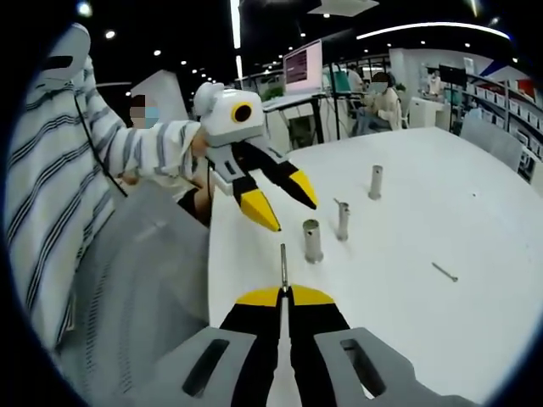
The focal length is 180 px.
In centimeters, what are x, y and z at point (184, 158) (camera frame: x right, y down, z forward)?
(-16.4, -8.4, 26.9)

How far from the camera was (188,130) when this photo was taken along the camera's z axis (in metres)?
0.24

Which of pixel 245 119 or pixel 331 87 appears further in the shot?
pixel 331 87

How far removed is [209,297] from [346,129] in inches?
91.62

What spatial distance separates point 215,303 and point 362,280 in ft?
0.65

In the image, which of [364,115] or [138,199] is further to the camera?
[364,115]

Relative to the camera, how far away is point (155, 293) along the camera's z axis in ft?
0.58

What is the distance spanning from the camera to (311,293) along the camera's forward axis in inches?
3.79

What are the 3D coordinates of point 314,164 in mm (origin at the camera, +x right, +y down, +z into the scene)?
(94, -121, 485)

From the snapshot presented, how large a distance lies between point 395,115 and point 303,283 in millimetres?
2190

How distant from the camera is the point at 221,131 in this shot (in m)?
0.19

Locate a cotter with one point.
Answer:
(283, 265)

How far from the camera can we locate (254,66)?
419.5 centimetres

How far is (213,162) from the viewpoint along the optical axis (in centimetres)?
19.4

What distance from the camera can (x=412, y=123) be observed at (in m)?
2.24

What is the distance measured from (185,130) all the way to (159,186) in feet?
0.38

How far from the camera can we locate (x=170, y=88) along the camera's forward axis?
132.30 inches

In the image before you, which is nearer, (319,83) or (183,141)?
(183,141)
